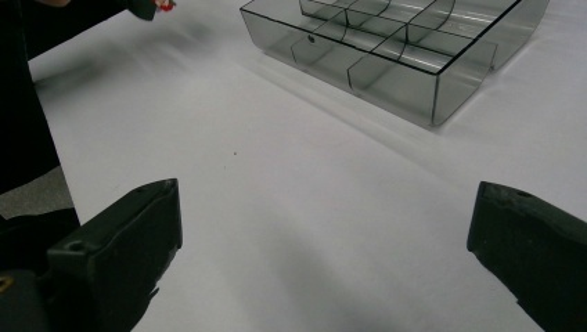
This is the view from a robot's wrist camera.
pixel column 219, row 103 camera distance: 25.6 centimeters
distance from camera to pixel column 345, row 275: 14.2 centimeters
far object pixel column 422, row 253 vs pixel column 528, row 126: Pixel column 528, row 126
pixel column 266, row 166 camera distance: 19.8 centimeters
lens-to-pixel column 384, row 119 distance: 19.5 centimeters
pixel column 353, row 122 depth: 20.1 centimeters
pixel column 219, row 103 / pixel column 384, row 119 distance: 13.8 centimeters
